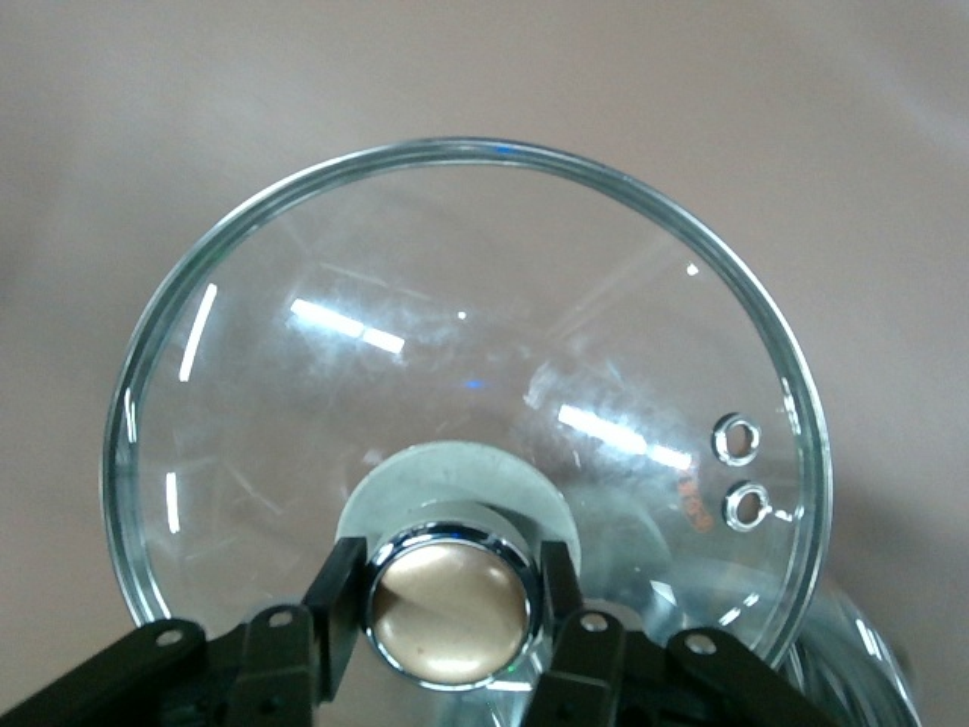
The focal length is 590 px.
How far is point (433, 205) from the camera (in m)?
0.203
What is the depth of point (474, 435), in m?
0.209
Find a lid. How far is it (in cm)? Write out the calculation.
Location: (506, 296)
Edges: (121, 376), (820, 410)
Size in the image = sqrt((820 - 121)^2 + (410 - 376)^2) = 700 px
True size ≈ 23.4 cm
Distance = focal length * true size / size in the image = 590 * 23.4 / 700 = 19.7 cm
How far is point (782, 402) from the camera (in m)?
0.197
